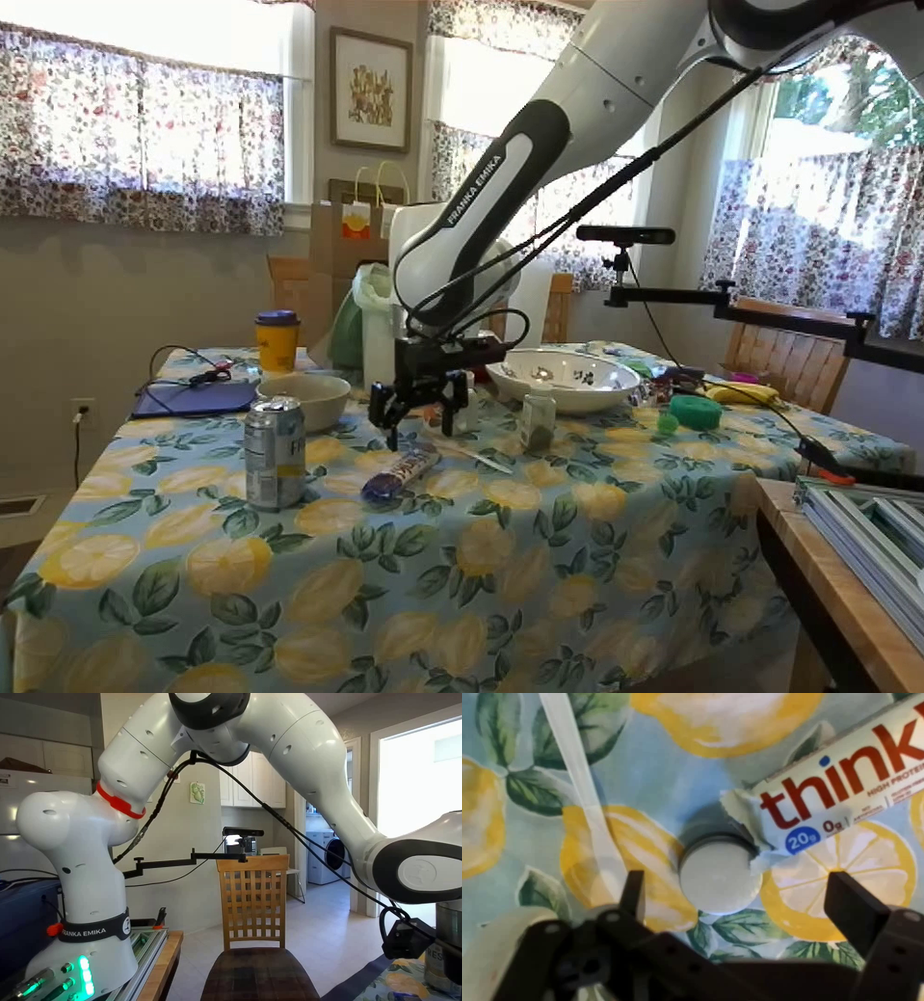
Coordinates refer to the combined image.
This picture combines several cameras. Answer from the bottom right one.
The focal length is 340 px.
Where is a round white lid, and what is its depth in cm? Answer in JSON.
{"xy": [720, 876], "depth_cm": 17.6}
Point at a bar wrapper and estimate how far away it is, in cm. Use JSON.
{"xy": [857, 768], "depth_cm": 13.7}
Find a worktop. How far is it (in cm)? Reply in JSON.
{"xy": [672, 776], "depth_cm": 16.5}
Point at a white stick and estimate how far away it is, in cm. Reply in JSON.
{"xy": [579, 768], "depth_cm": 16.7}
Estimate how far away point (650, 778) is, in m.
0.17
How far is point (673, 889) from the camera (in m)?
0.19
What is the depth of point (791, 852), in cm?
15.6
